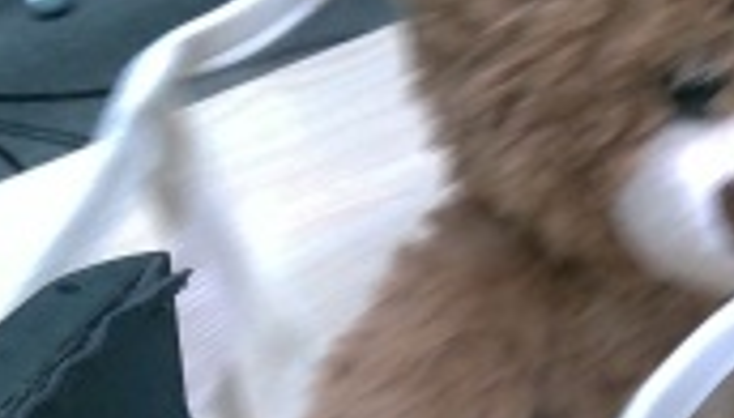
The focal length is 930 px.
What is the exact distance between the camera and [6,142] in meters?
1.499

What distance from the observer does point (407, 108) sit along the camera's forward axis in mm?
472

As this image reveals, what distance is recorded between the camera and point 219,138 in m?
0.471

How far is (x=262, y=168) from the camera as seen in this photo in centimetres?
45.1

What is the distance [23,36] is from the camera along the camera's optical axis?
66.96 inches

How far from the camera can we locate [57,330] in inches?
3.11

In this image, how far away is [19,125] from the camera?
1526 mm

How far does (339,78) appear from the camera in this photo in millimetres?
493

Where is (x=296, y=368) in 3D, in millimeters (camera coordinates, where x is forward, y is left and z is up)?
(369, 27, -63)

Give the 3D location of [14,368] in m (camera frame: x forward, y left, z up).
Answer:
(0.074, 0.027, -0.012)

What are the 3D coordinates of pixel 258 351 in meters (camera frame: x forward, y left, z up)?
(0.377, 0.042, -0.058)

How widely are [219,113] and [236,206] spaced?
0.227ft

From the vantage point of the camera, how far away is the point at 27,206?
45.1 centimetres
